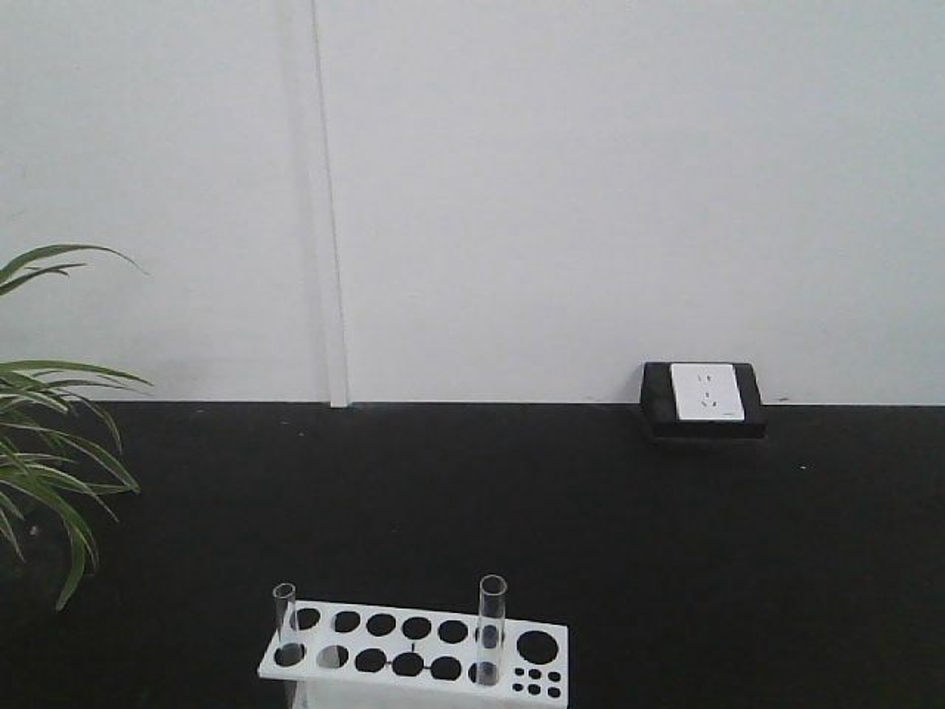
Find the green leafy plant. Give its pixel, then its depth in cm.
(47, 454), 68.1 cm
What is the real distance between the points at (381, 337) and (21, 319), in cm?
50.2
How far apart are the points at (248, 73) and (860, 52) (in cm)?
72.4
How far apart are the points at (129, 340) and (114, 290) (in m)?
0.077
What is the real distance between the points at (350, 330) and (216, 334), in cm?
19.2
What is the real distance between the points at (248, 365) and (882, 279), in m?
0.874
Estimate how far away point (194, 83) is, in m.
0.882
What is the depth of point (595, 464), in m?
0.919
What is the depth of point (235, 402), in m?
1.057
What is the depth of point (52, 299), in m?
0.996
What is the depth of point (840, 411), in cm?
103.3
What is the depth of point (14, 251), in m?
0.964
